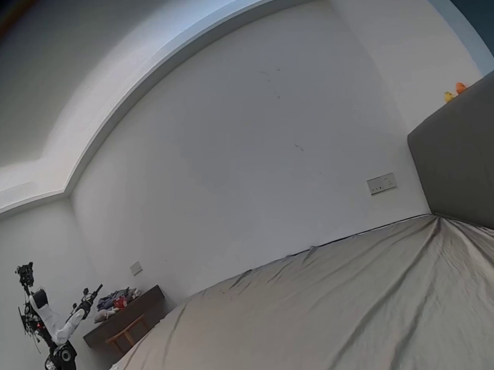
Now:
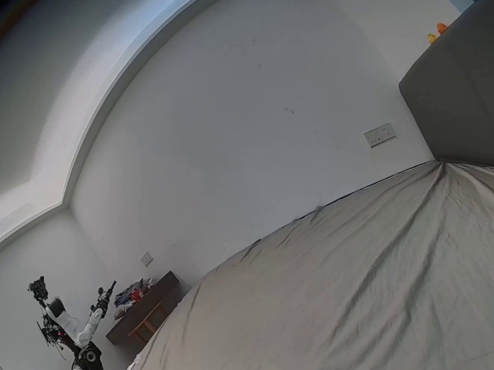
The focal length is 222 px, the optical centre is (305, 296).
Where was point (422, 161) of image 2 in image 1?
[418, 213]
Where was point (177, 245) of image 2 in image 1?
[169, 260]
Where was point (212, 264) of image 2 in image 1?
[200, 286]
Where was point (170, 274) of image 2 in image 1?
[157, 288]
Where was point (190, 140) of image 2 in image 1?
[200, 159]
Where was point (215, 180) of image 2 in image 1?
[216, 204]
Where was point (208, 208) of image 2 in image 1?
[206, 230]
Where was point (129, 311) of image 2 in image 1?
[111, 318]
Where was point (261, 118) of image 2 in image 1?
[271, 150]
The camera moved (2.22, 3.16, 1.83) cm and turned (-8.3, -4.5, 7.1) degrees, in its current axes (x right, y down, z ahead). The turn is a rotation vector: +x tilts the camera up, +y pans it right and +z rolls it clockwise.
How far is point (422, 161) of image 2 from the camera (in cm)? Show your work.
Match in image 1: (418, 213)
Lens distortion: too large to triangulate
Depth by eye ≈ 106.0 cm
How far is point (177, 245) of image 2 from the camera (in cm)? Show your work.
Match in image 1: (169, 260)
Lens distortion: too large to triangulate
Depth by eye ≈ 165.9 cm
